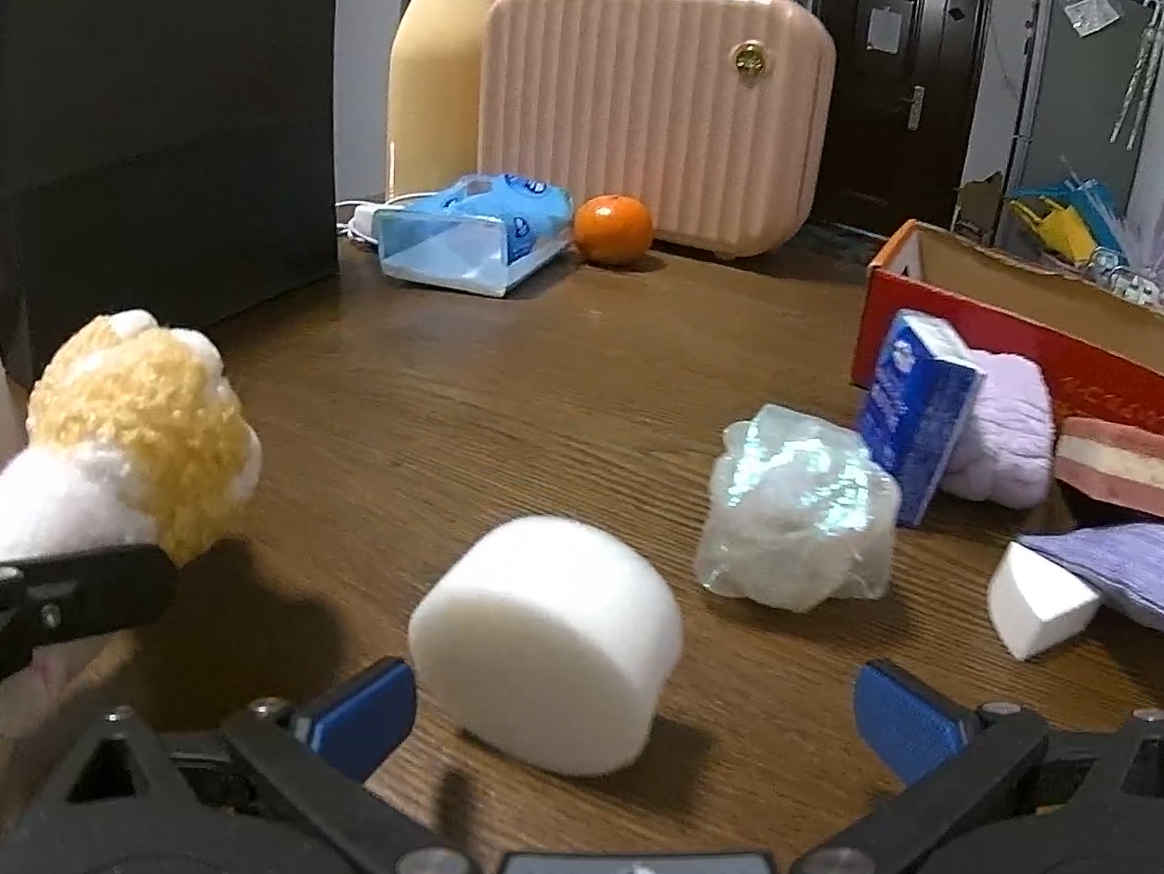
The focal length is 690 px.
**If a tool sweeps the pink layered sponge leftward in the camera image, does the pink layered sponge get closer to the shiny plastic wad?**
yes

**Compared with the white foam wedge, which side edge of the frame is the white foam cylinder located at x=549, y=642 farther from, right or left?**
right

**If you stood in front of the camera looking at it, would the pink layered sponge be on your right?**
no

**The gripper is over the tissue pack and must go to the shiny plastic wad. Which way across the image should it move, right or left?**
right

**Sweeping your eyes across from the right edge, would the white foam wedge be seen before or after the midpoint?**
before

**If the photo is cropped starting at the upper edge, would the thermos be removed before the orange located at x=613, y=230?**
yes

